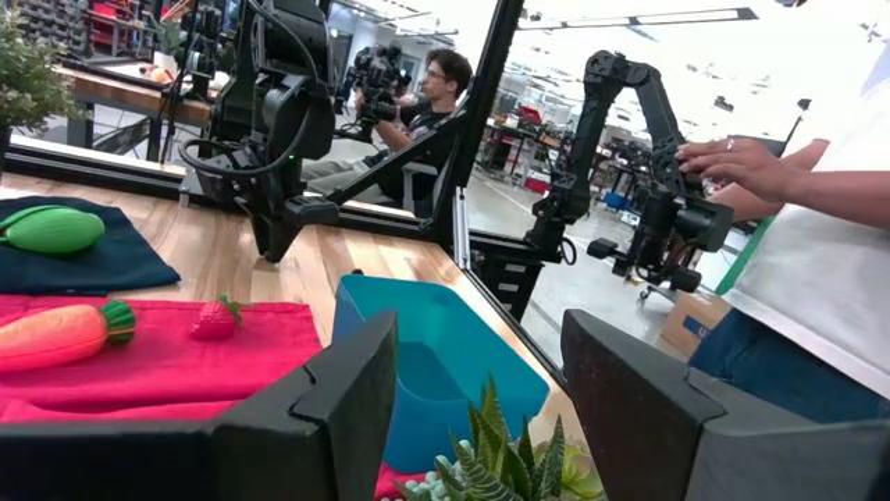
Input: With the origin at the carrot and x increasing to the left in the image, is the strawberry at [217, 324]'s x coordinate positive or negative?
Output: Negative.
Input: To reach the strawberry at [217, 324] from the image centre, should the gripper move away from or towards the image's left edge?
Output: Towards.
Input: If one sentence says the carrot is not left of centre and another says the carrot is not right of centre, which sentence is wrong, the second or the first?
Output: The first.
